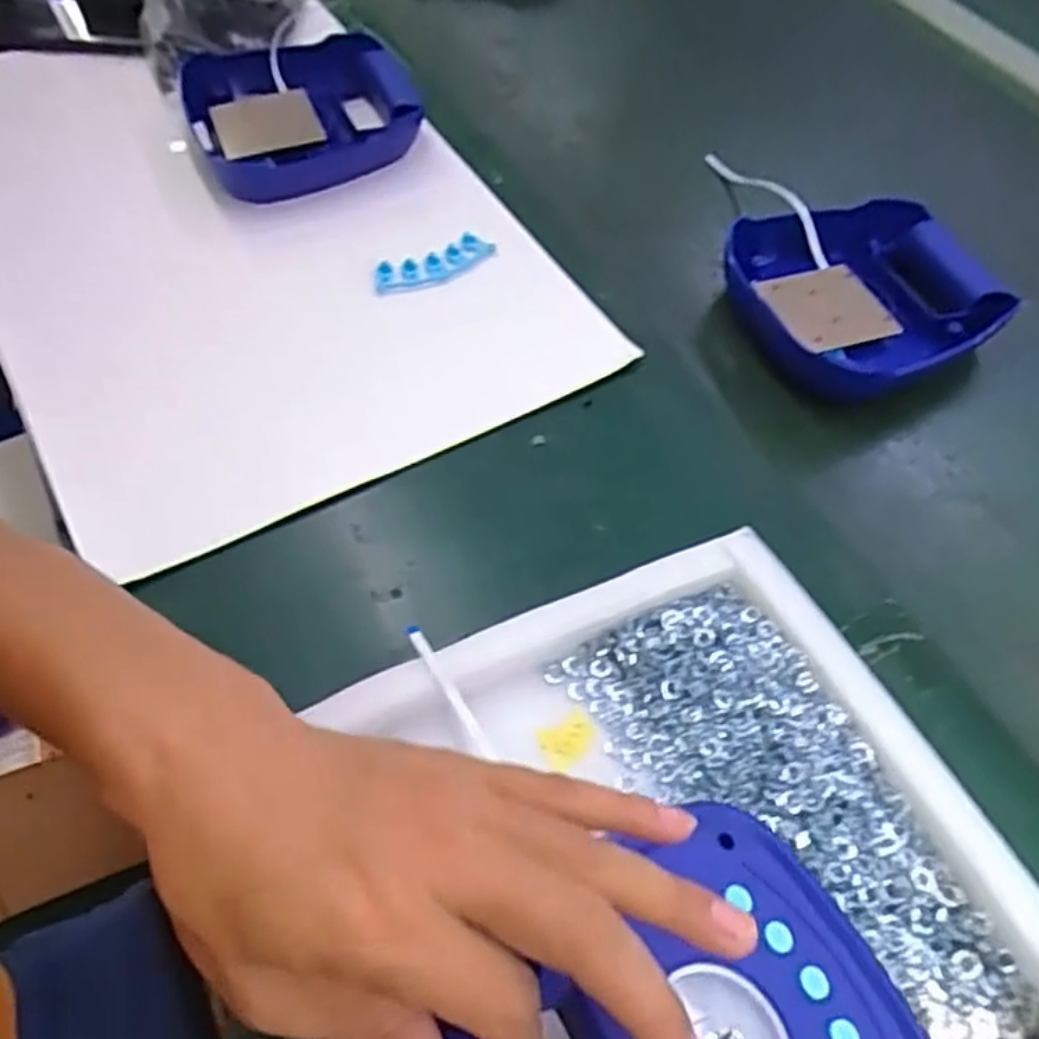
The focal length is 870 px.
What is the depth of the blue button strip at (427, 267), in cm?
66.0
